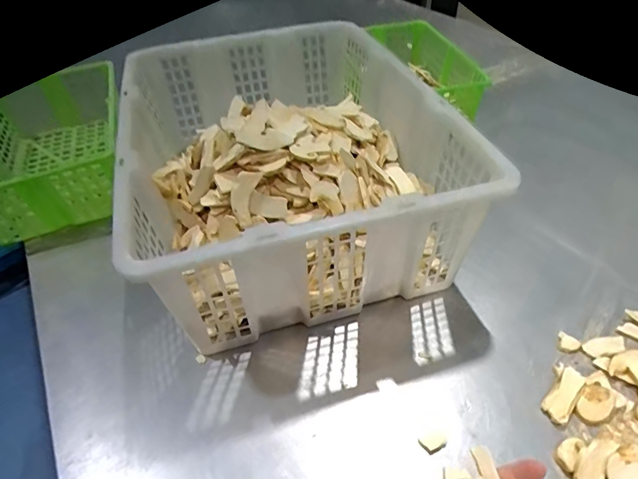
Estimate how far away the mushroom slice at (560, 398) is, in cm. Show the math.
Edge pixels: (580, 372), (550, 418)
Physical span ≈ 4.9 cm
Span in pixels = sqrt((580 - 550)^2 + (418 - 372)^2) = 55 px
Focal length ≈ 430 px
Distance = focal length * physical span / span in pixels = 430 * 4.9 / 55 = 38.3 cm
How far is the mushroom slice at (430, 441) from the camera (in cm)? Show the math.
Edge pixels: (423, 448), (444, 434)
Physical span ≈ 2.2 cm
Span in pixels = sqrt((444 - 423)^2 + (448 - 434)^2) = 25 px
Distance = focal length * physical span / span in pixels = 430 * 2.2 / 25 = 37.8 cm
